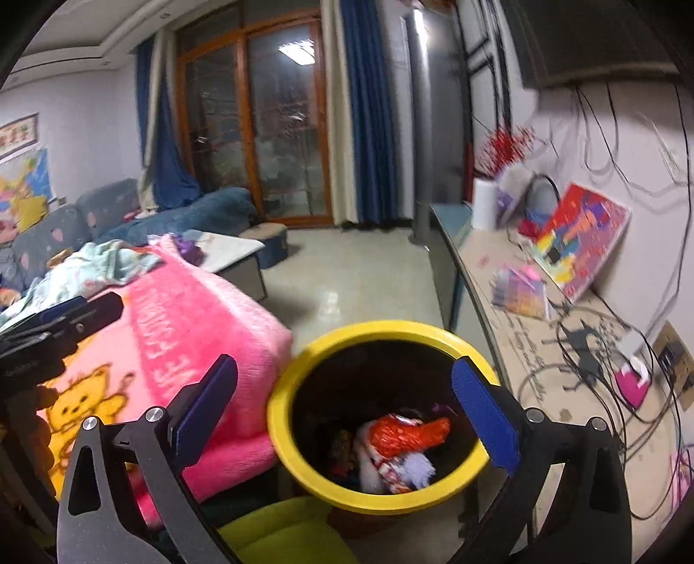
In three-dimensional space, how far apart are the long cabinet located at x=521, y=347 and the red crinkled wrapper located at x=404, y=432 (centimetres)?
approximately 26.8 centimetres
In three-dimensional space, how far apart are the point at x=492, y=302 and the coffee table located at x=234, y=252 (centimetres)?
approximately 89.9 centimetres
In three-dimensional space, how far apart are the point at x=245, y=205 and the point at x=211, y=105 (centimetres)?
approximately 125.1 centimetres
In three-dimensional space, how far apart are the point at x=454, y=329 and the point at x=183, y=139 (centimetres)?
approximately 307.7 centimetres
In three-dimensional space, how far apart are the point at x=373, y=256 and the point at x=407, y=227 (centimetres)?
approximately 63.5 centimetres
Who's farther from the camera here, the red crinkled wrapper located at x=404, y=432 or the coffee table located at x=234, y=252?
the coffee table
